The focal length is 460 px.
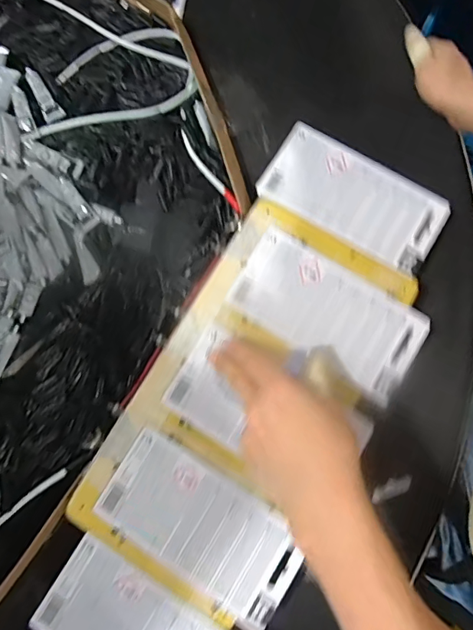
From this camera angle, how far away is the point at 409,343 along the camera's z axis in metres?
0.385

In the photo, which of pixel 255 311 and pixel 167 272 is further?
pixel 167 272

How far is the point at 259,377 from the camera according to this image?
0.340m

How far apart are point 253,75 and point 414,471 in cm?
42.1

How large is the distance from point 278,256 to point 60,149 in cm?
25.1

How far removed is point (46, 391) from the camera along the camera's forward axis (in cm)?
44.2

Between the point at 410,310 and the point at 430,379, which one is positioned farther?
the point at 430,379

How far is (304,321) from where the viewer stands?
395 millimetres

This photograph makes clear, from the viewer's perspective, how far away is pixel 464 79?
40.8cm

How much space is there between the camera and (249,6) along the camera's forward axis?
1.572ft

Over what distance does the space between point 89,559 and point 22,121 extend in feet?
1.321

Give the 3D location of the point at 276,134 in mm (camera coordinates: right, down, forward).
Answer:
(41, -184, 448)

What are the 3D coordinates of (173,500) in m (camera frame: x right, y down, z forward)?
(-0.049, 0.143, 0.395)

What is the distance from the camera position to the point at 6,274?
0.445m

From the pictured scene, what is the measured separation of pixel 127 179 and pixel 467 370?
1.245 ft

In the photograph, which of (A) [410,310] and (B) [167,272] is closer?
(A) [410,310]

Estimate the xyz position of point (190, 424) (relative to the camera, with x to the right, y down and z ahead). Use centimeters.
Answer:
(-3.7, 8.6, 39.7)

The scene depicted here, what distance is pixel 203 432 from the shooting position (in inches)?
15.58

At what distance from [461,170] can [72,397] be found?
0.427 m

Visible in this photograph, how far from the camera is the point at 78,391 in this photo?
437 mm

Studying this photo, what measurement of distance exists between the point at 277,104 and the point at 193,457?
0.345 meters
